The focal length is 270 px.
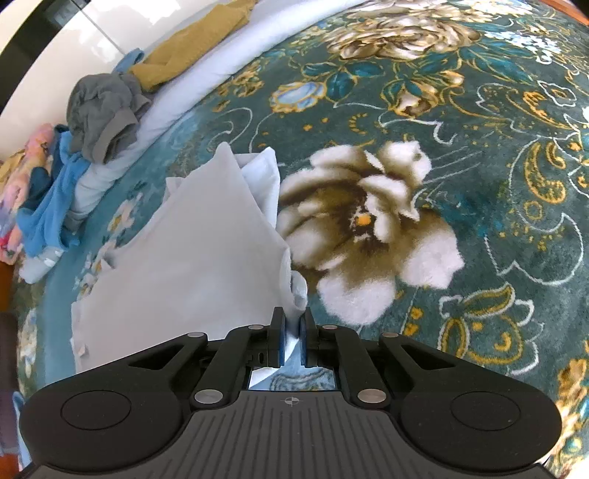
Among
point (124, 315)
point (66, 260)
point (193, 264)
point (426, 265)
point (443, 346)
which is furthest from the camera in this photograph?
point (66, 260)

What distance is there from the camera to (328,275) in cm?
19.8

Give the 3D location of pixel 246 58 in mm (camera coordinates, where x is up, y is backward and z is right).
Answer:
(338, -389, -78)

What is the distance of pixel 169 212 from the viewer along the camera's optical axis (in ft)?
0.91

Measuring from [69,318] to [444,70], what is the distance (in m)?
0.68

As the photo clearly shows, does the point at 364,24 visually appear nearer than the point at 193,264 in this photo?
No

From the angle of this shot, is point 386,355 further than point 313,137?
No

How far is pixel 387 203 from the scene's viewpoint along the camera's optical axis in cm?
19.9

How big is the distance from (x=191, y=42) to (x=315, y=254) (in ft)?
1.65

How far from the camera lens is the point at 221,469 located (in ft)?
0.12

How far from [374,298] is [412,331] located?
0.114 ft

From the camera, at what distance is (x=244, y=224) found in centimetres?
20.1

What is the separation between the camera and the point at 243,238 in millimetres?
197

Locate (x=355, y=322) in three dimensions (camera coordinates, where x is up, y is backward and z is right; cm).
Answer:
(-4.6, -17.6, 4.3)

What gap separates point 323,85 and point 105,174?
411 millimetres

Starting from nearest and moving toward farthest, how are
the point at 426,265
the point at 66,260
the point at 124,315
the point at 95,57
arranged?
1. the point at 426,265
2. the point at 124,315
3. the point at 66,260
4. the point at 95,57

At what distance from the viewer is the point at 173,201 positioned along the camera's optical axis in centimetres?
28.5

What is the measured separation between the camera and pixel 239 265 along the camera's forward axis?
0.631 feet

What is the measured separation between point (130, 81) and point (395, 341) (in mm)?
579

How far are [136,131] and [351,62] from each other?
0.37 m

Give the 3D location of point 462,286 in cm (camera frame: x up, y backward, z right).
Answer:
(-2.1, -15.3, 11.1)

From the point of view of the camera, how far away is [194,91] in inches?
15.70
